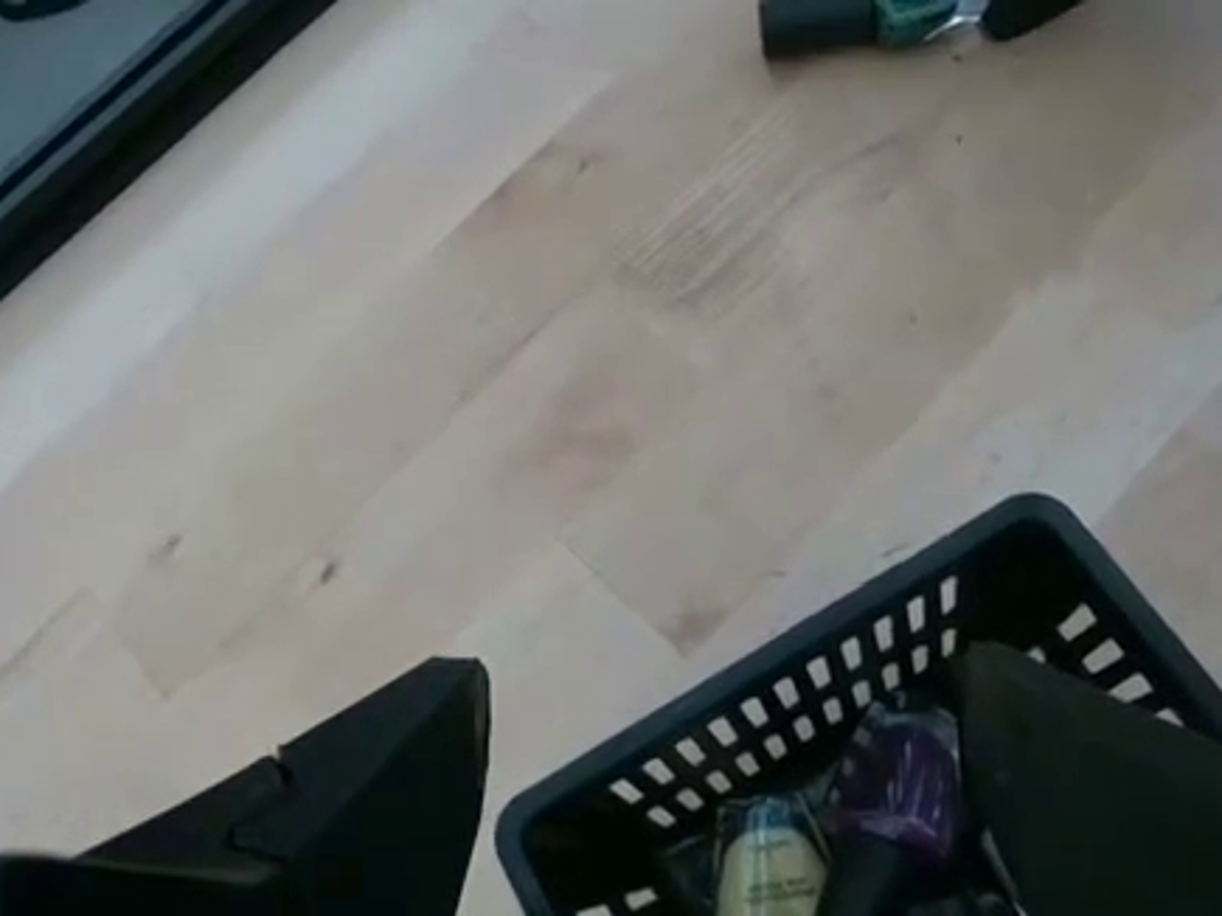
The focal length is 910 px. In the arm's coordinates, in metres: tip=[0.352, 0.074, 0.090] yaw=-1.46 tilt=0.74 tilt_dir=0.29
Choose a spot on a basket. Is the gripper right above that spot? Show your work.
Basket: at (914, 715)
Where the gripper would land: (750, 746)
Offset right in the picture ≈ 0.032 m
Offset up in the picture ≈ 0.008 m
Picture right, in the arm's axes = (cos(yaw), sin(yaw)) = (cos(-1.46), sin(-1.46)) = (0.111, -0.994)
Picture up, in the arm's axes = (-sin(yaw), cos(yaw)) = (0.994, 0.111)
Move = offset right · picture right + offset up · picture up = 0.032 · (0.111, -0.994) + 0.008 · (0.994, 0.111) = (0.012, -0.031) m
Target = tip + move = (0.352, 0.074) + (0.012, -0.031) = (0.364, 0.043) m
Distance to move = √(0.012² + (-0.031)²) = 0.033 m
Lined up (within 0.02 m)? 0.033 ≥ 0.02, so no
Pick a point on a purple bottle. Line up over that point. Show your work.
Purple bottle: at (897, 779)
Where the gripper would land: (750, 746)
Offset right in the picture ≈ 0.027 m
Offset up in the picture ≈ -0.006 m
Picture right, in the arm's axes = (cos(yaw), sin(yaw)) = (cos(-1.46), sin(-1.46)) = (0.111, -0.994)
Picture up, in the arm's axes = (-sin(yaw), cos(yaw)) = (0.994, 0.111)
Move = offset right · picture right + offset up · picture up = 0.027 · (0.111, -0.994) + (-0.006) · (0.994, 0.111) = (-0.003, -0.028) m
Target = tip + move = (0.352, 0.074) + (-0.003, -0.028) = (0.349, 0.046) m
Distance to move = √((-0.003)² + (-0.028)²) = 0.028 m
Already lined up (within 0.02 m)? 0.028 ≥ 0.02, so no
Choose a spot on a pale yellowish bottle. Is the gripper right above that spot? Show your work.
Pale yellowish bottle: at (765, 878)
Where the gripper would land: (750, 746)
Offset right in the picture ≈ 0.001 m
Offset up in the picture ≈ -0.023 m
Picture right, in the arm's axes = (cos(yaw), sin(yaw)) = (cos(-1.46), sin(-1.46)) = (0.111, -0.994)
Picture up, in the arm's axes = (-sin(yaw), cos(yaw)) = (0.994, 0.111)
Move = offset right · picture right + offset up · picture up = 0.001 · (0.111, -0.994) + (-0.023) · (0.994, 0.111) = (-0.023, -0.004) m
Target = tip + move = (0.352, 0.074) + (-0.023, -0.004) = (0.329, 0.070) m
Distance to move = √((-0.023)² + (-0.004)²) = 0.023 m
Lined up (within 0.02 m)? 0.023 ≥ 0.02, so no
